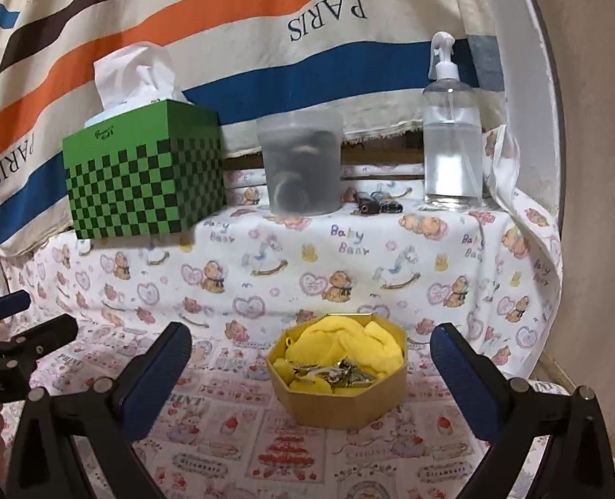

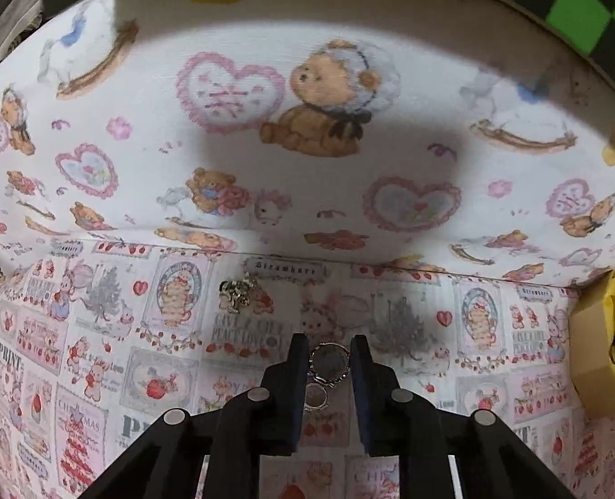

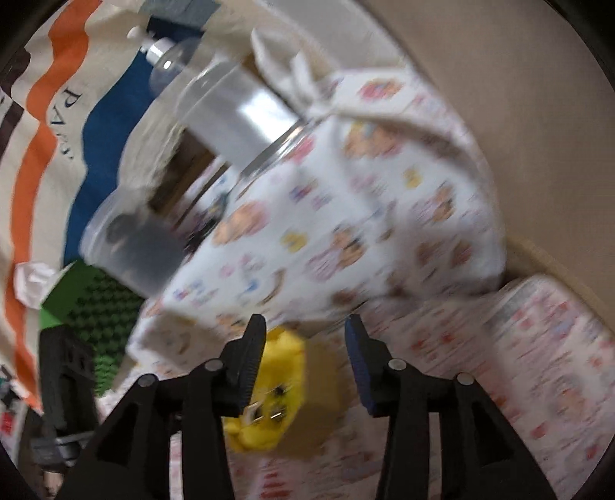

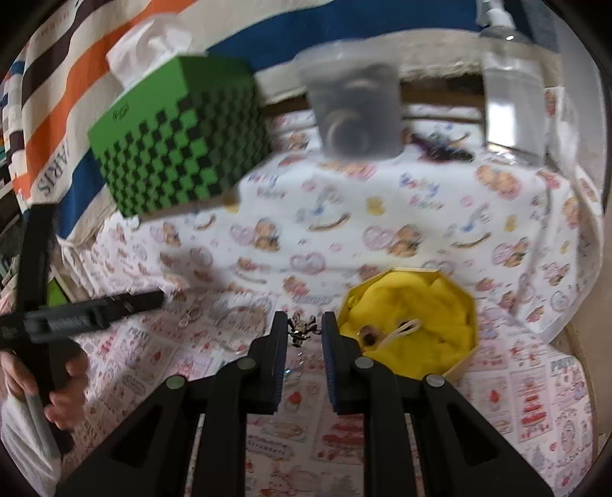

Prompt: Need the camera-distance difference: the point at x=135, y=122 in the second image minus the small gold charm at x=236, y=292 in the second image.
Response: -0.069 meters

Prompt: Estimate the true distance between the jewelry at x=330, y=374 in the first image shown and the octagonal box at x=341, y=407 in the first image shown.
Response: 0.049 meters

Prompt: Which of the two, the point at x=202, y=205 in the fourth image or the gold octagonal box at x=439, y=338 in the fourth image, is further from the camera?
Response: the point at x=202, y=205 in the fourth image

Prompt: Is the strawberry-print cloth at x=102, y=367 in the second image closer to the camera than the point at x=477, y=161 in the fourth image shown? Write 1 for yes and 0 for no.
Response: 1

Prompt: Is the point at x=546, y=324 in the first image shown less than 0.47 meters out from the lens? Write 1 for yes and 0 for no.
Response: 1

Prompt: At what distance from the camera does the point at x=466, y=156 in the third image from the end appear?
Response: 0.072 meters

